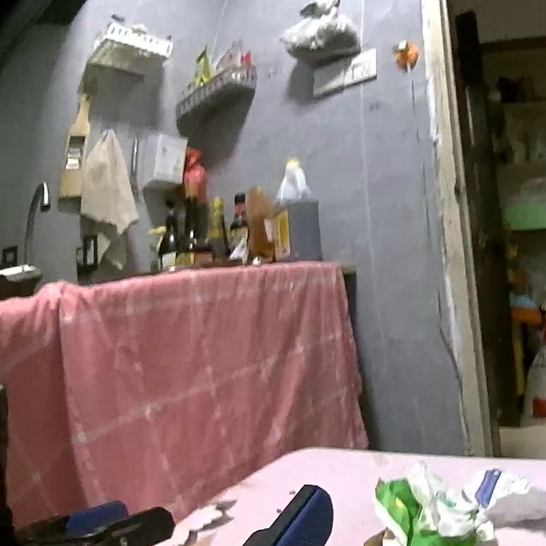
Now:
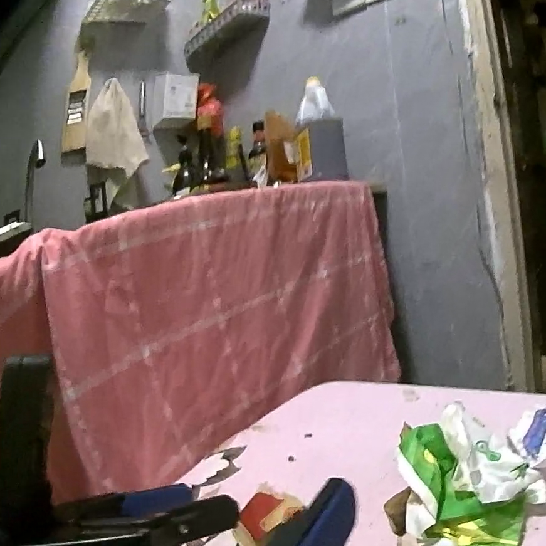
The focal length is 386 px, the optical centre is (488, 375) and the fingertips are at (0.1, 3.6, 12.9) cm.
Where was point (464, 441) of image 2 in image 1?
[426, 491]
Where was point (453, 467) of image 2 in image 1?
[418, 512]
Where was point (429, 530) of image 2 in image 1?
out of view
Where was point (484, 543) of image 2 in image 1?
out of view
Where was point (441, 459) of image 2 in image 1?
[409, 506]
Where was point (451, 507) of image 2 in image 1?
[418, 542]
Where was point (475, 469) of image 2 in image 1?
[435, 512]
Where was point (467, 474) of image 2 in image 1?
[429, 517]
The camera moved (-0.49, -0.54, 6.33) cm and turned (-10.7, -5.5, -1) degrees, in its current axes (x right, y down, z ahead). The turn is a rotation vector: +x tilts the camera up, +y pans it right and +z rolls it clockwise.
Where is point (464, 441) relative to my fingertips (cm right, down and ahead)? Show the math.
In image 1: (426, 491)
Lens distortion: too large to triangulate
Depth ≈ 20.7 cm
Right of the camera = (x − centre x) × depth ÷ focal length = (464 − 488) × 20.7 ÷ 386 = -1.3 cm
Down from the camera = (y − centre y) × depth ÷ focal length = (441 − 375) × 20.7 ÷ 386 = 3.5 cm
From the fingertips = (right, down, depth) − fingertips = (-1.3, 3.5, 20.7) − (0.1, 3.6, 12.9) = (-1.4, -0.1, 7.8) cm
Between the fingers? no
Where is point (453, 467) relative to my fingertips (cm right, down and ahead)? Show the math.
In image 1: (418, 512)
Lens distortion: too large to triangulate
Depth ≈ 20.5 cm
Right of the camera = (x − centre x) × depth ÷ focal length = (453 − 488) × 20.5 ÷ 386 = -1.9 cm
Down from the camera = (y − centre y) × depth ÷ focal length = (467 − 375) × 20.5 ÷ 386 = 4.9 cm
From the fingertips = (right, down, depth) − fingertips = (-1.9, 4.9, 20.5) − (0.1, 3.6, 12.9) = (-2.0, 1.3, 7.6) cm
Between the fingers? no
